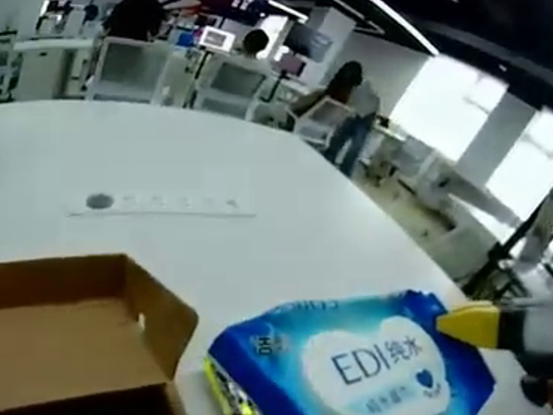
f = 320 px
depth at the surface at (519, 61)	2760mm
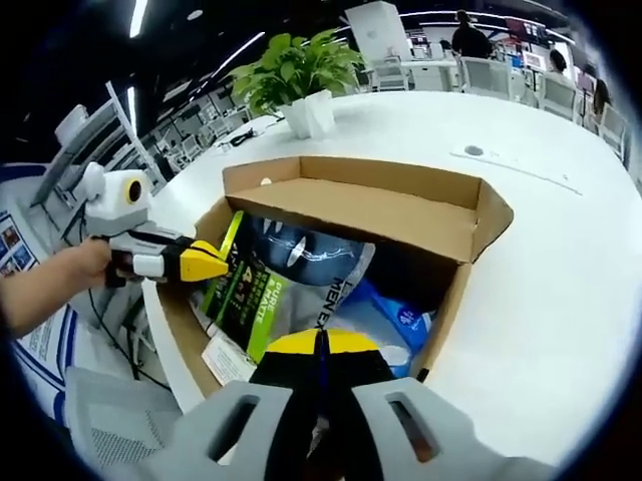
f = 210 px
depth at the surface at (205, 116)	4887mm
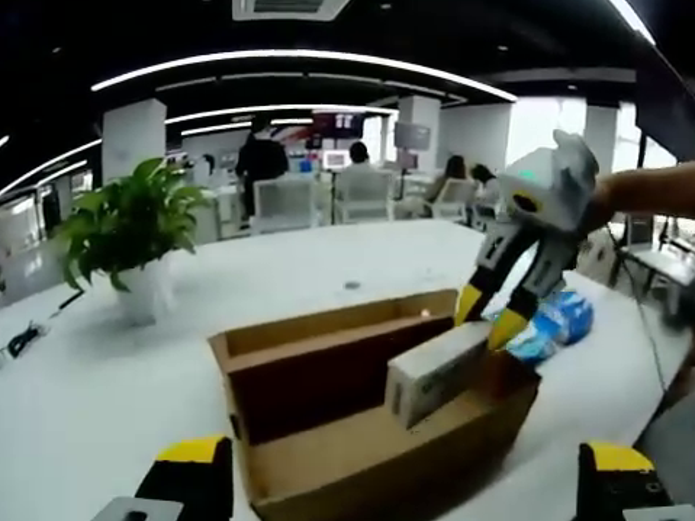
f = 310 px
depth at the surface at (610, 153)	3032mm
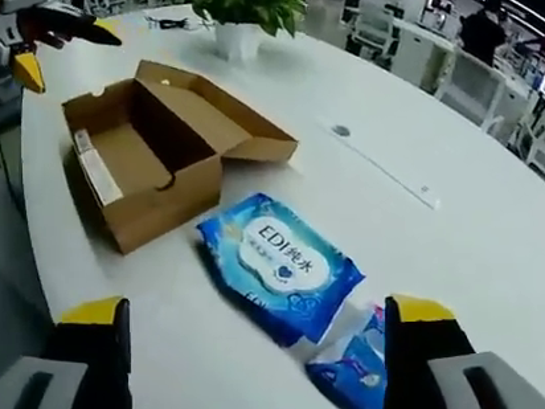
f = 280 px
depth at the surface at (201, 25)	1060mm
